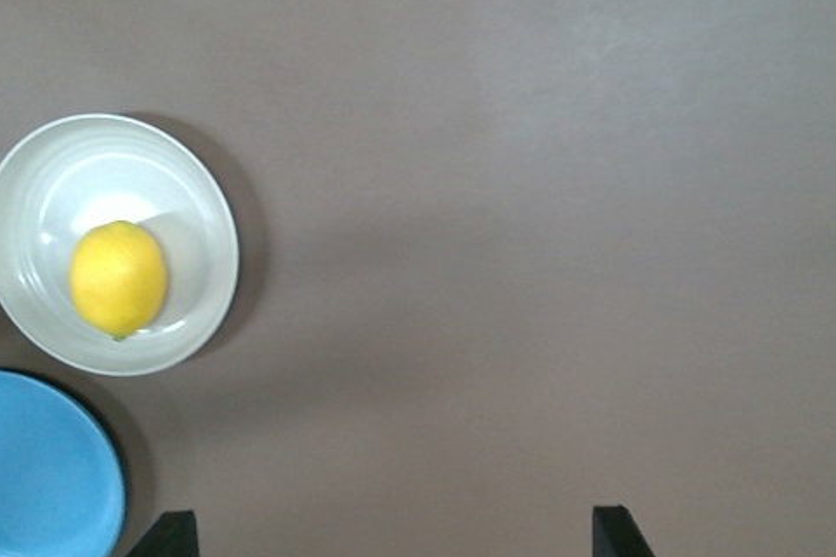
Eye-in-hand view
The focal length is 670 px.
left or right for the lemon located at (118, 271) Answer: To line up with the lemon located at (118, 271), the gripper must shift left.
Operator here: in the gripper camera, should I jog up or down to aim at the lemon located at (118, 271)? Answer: Seen from the hand camera, aiming at the lemon located at (118, 271) calls for a shift up.
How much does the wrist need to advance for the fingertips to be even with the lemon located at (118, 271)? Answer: The lemon located at (118, 271) lies ahead of the gripper tips, along the gripper axis, by 30.7 cm.
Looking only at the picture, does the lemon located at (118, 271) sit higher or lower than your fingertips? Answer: In the picture, the lemon located at (118, 271) appears higher than the fingertips.
